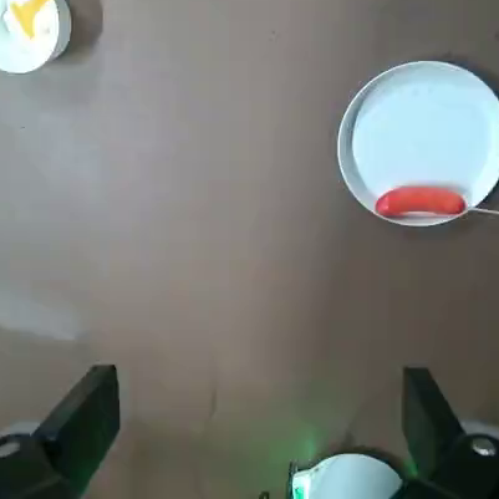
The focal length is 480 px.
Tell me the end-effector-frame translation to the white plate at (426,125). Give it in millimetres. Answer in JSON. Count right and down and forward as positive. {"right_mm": 158, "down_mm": -96, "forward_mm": 393}
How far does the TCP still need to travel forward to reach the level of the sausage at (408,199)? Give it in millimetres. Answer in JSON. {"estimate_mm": 393}
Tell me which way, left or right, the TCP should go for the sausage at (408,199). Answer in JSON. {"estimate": "right"}
